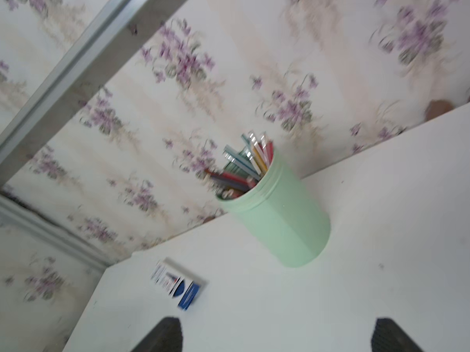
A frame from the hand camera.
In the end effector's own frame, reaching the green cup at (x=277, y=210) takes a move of 0.2 inches right, 3.5 inches down and 8.6 inches forward.
